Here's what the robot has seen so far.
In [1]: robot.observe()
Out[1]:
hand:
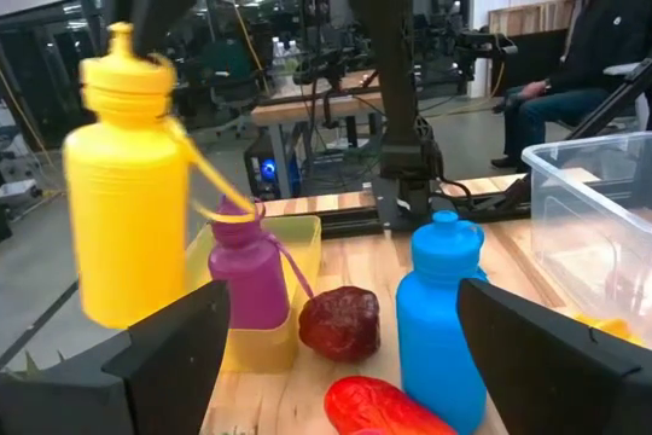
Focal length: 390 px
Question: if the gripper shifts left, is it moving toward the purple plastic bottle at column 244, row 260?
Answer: yes

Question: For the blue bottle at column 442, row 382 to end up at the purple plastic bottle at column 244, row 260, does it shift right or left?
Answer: left

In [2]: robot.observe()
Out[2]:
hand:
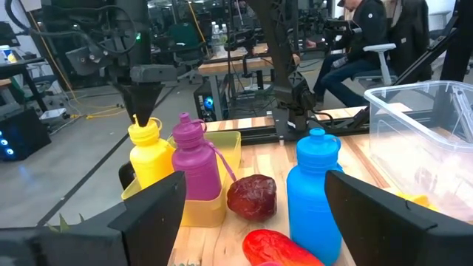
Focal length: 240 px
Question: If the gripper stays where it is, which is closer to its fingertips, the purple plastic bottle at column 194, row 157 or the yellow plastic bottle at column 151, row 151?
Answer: purple plastic bottle

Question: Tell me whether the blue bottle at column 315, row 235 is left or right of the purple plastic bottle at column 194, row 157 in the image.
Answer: right

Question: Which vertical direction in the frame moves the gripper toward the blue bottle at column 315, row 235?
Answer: down

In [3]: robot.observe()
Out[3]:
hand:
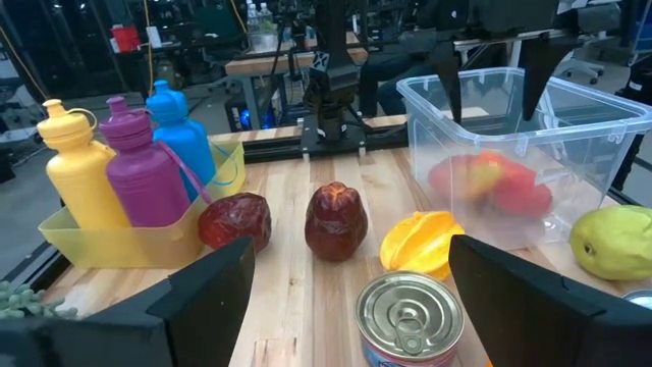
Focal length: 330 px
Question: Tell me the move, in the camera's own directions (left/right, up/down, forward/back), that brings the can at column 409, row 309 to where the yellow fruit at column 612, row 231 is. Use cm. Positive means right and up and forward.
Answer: [19.2, 6.0, 2.8]

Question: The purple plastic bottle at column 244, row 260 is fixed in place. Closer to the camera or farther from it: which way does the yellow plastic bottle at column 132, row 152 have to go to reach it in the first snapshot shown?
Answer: farther

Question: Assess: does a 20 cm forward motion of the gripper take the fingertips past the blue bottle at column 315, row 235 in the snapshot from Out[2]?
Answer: yes

